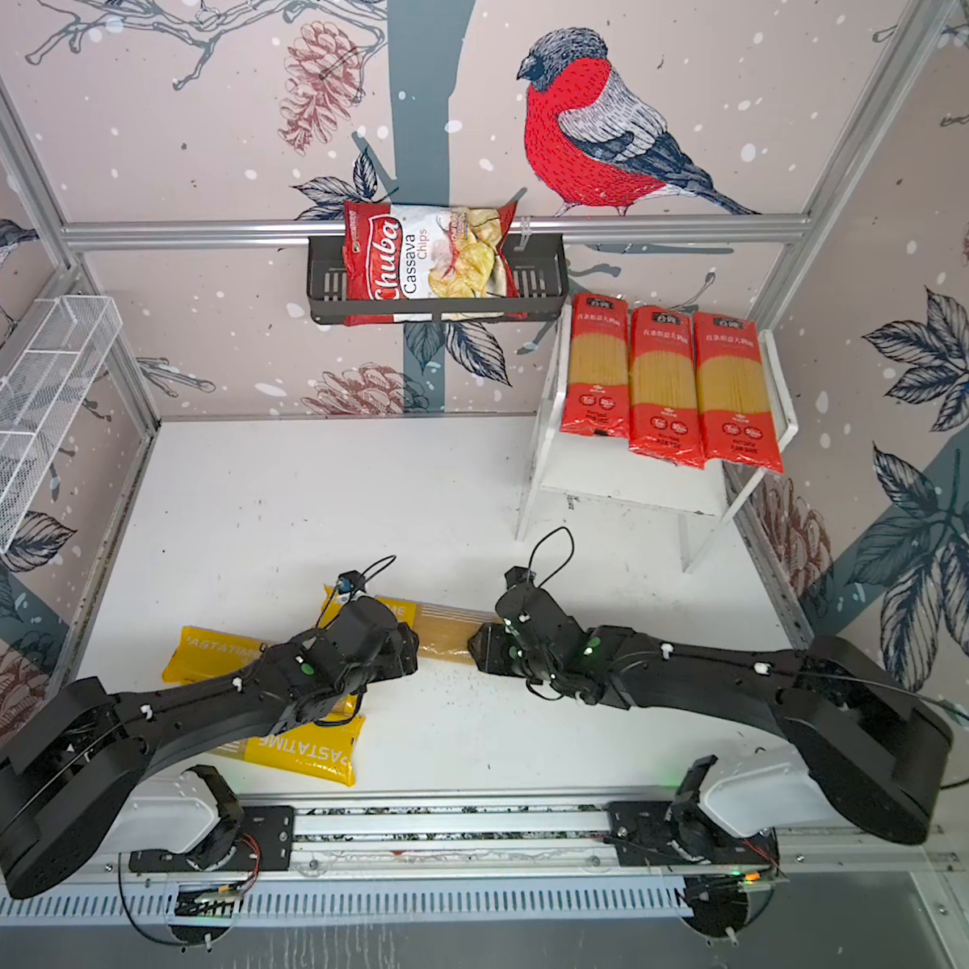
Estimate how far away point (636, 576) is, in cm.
99.3
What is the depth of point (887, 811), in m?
0.425
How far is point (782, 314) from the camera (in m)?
1.045
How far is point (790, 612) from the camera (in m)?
0.996
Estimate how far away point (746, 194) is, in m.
0.921
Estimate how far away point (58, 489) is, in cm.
97.3
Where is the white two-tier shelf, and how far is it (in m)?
(705, 497), 0.901 m
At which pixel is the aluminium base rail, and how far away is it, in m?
(499, 839), 0.756 m
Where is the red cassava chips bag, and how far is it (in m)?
(389, 250), 0.885 m
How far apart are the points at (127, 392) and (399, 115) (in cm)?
74.4
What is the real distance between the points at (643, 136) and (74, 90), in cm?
80.9
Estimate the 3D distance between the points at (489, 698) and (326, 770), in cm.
25.2
